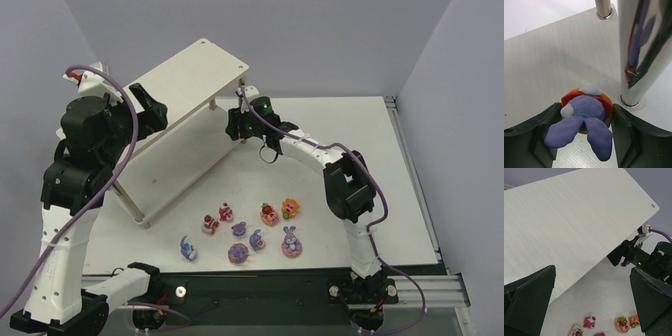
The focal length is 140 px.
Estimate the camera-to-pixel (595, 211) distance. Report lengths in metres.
Pixel (595, 211) sits 0.292 metres from the camera.

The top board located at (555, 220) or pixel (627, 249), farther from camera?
Given the top board located at (555, 220) and pixel (627, 249), the farther one from the lens is pixel (627, 249).

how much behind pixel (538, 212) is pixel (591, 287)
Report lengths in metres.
The difference in camera distance, pixel (591, 287) minus pixel (538, 212), is 0.339 metres.

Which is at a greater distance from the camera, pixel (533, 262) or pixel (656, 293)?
When pixel (533, 262) and pixel (656, 293) are compared by camera distance, the farther is pixel (533, 262).

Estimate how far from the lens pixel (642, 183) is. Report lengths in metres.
The distance between the lens and pixel (642, 183) is 0.582 metres.

